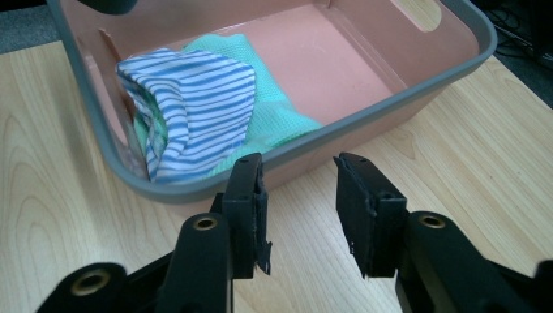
the striped cloth at (191, 88) width across	9 cm.
